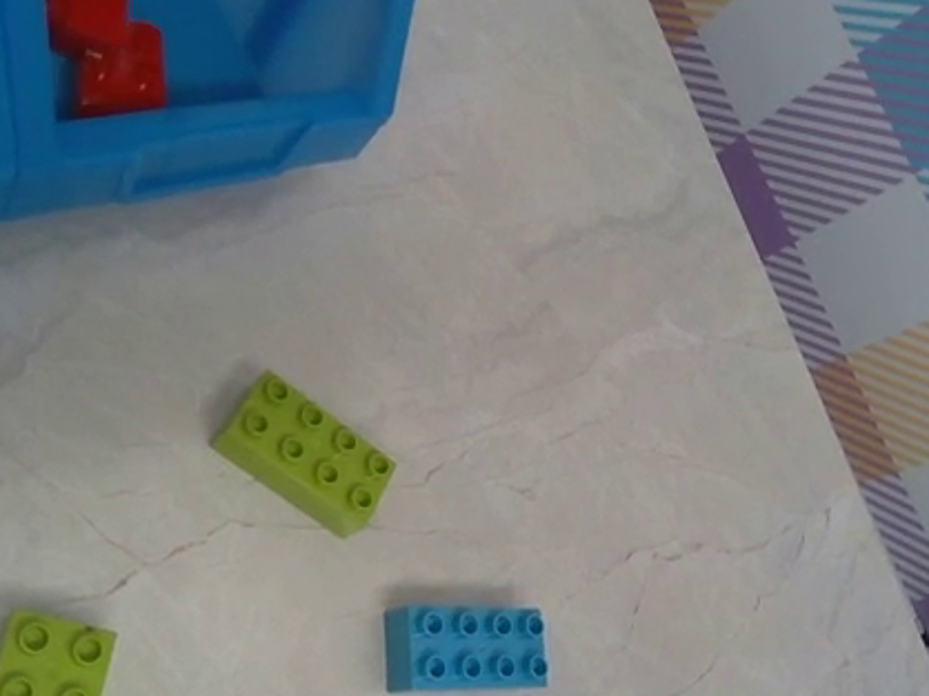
Query: In a left-right flipped copy of this picture, which side would the long lime brick at (x=303, y=450) be on relative to the light blue brick at (x=467, y=645), right or left?
Result: right
Query: Which side of the photo, top or bottom, should a crop start from so that the long lime brick at (x=303, y=450) disappears before the square lime brick at (x=47, y=668)?
Result: top
Query: To grab the square lime brick at (x=47, y=668) from the side while staying clear of the long lime brick at (x=303, y=450), approach from its right or left side, camera's view?
Result: left
Query: If the picture were rotated 90 degrees to the left, would the square lime brick at (x=47, y=668) sit below or above the light blue brick at (x=467, y=645)?
Result: below
